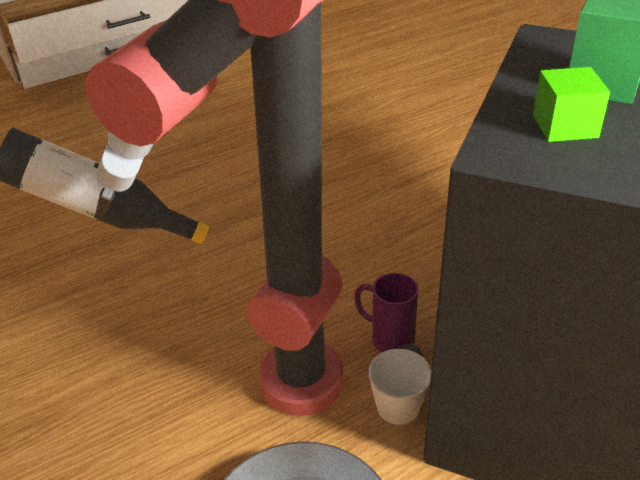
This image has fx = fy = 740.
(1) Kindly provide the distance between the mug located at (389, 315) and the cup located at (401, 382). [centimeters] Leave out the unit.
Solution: 10.0
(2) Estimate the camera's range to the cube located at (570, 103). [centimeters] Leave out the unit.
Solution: 70.6
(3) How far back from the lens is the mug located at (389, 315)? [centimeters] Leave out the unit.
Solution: 110.9
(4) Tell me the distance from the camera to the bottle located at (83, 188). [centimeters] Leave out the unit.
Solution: 101.9
